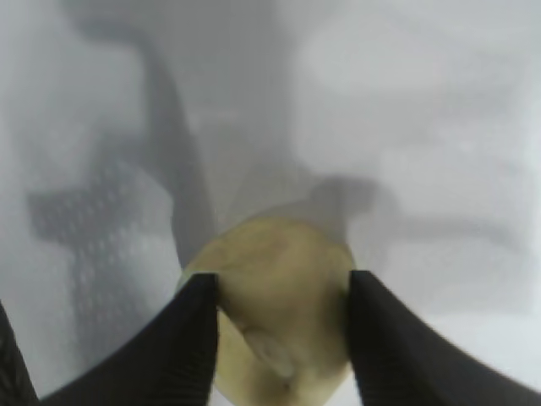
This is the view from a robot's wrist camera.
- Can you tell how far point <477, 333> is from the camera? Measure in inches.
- The depth is 6.1 inches.
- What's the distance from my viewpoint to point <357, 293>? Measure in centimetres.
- I'd say 10.7 centimetres.
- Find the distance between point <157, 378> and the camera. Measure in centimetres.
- Point <157, 378> sits about 7.1 centimetres away.
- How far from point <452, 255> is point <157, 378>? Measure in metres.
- Just about 0.117 metres.
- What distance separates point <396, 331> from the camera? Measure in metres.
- Its depth is about 0.086 metres.
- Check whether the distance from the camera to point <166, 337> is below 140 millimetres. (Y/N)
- Y
